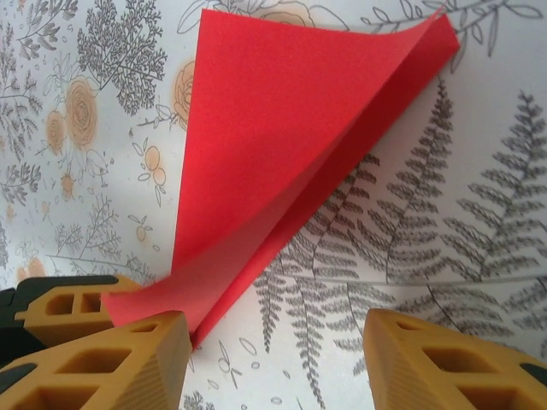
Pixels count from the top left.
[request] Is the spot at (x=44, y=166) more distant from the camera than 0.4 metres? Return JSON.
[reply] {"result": false}
